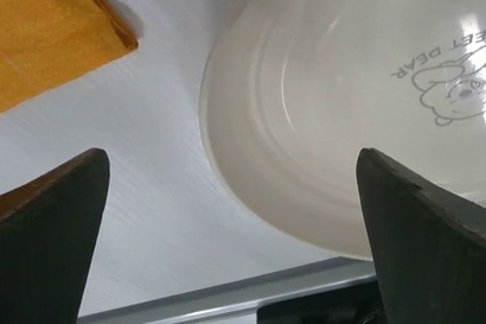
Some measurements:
Operator: With a tolerance of 2 in, is the gripper pointed at the white plate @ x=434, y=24? Reply YES or NO.
Robot: NO
Operator: how much further does the gripper need to advance to be level with the white plate
Robot: approximately 1.7 in
